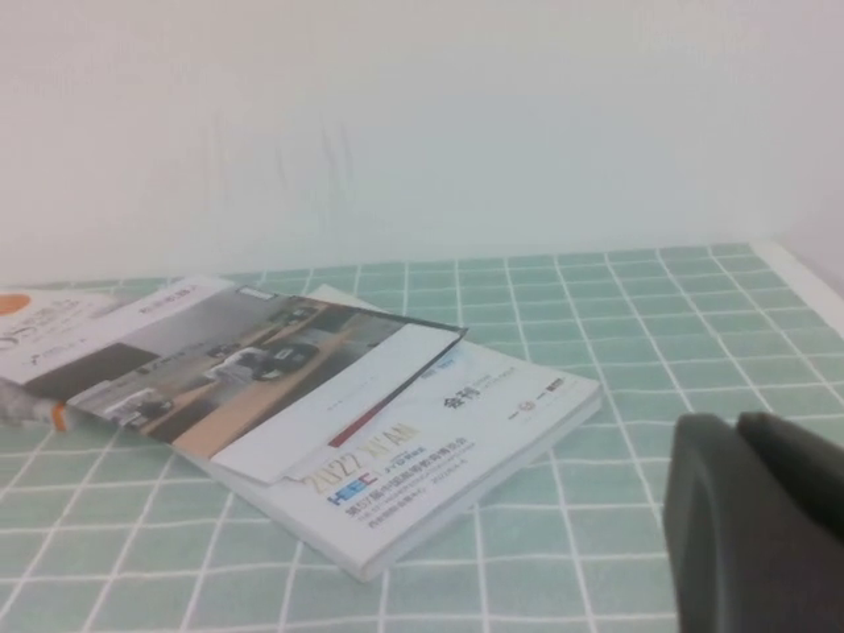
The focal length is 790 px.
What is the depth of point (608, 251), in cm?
78.1
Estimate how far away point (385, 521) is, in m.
0.418
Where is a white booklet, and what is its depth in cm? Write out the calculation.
Pixel: (482, 414)
Edges: (277, 520), (596, 382)
Span in the image = √((596 − 277)² + (520 − 382)²) = 348 px
Actual span ≈ 22.1 cm
Depth = focal length × actual span ÷ span in the image = 790 × 22.1 ÷ 348 = 50.2 cm
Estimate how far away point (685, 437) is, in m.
0.111
